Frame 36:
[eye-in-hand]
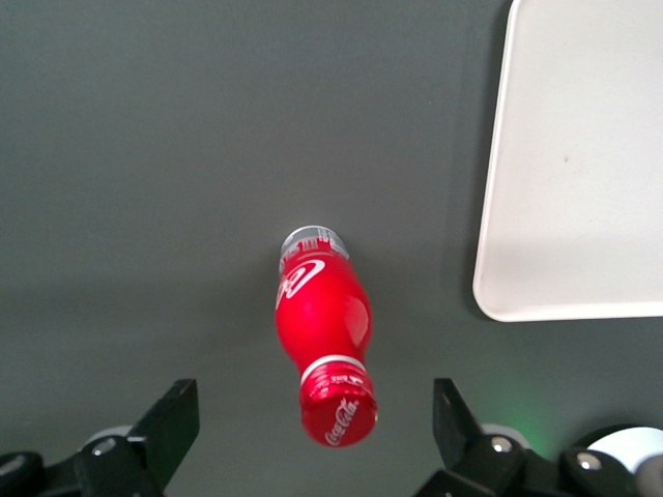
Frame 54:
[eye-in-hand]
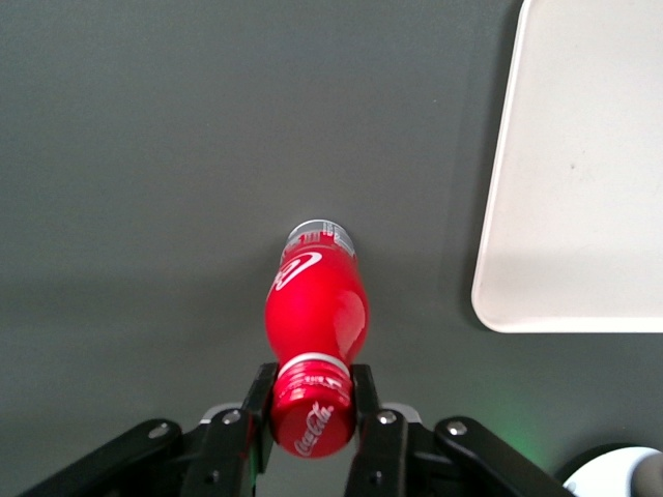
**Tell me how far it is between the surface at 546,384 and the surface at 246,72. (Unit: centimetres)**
around 37.3 centimeters

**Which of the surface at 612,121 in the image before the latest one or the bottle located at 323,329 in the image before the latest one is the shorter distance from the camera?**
the bottle located at 323,329 in the image before the latest one

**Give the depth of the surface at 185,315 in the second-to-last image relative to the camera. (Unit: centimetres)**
around 32.2 centimeters

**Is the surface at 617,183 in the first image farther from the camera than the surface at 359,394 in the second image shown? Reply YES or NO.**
YES

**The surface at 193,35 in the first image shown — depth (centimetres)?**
around 26.3 centimeters

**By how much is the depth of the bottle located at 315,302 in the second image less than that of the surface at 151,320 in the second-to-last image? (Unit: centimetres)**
13.7 centimeters

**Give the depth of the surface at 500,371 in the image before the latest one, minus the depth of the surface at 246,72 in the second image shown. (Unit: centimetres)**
11.7 centimeters

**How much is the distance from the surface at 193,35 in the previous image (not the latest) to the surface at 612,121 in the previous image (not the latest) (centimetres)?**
around 32.5 centimeters

